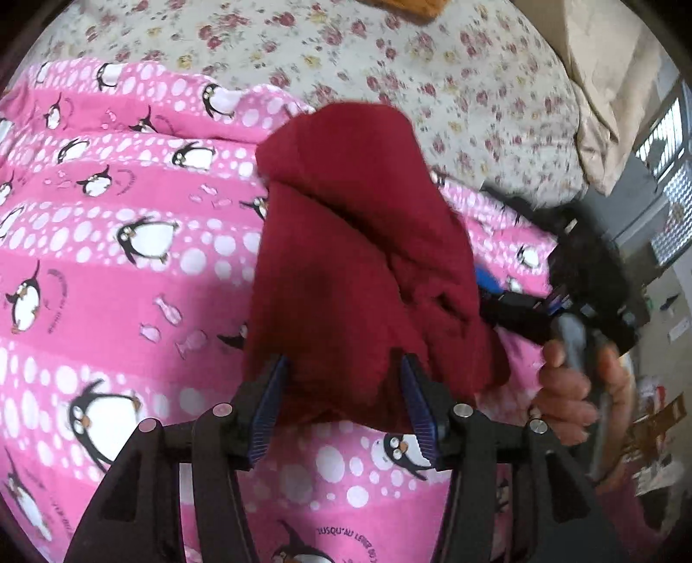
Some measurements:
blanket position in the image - (130, 269)
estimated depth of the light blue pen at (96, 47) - Light blue pen not found
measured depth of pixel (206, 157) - 246 mm
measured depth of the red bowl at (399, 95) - Not in the image
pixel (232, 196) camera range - 226 mm
